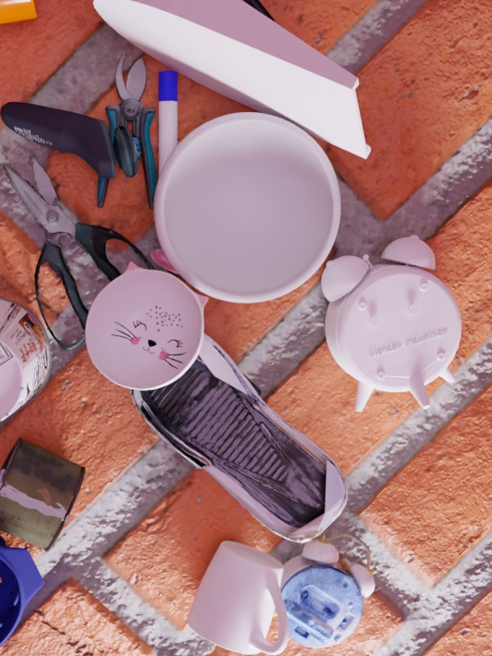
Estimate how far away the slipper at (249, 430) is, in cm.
83.2
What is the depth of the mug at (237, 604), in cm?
84.3
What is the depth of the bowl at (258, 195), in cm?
80.7
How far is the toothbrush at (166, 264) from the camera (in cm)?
84.0
